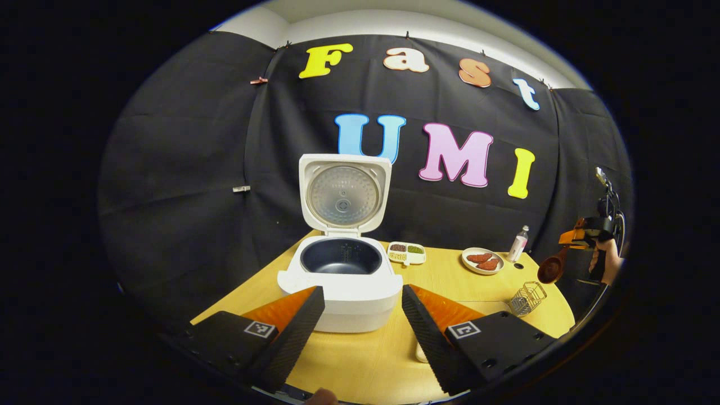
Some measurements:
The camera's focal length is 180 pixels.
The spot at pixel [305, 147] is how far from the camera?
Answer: 81.8 centimeters
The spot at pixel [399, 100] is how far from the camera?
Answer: 69.6 centimeters
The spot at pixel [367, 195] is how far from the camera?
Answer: 47.6 centimeters
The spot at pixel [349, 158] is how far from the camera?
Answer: 41.7 centimeters
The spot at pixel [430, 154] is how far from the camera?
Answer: 73.5 centimeters
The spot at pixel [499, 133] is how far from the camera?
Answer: 60.1 centimeters
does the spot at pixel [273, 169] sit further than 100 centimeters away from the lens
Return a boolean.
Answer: false
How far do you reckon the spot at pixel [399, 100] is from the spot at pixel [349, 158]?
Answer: 55.7 centimeters
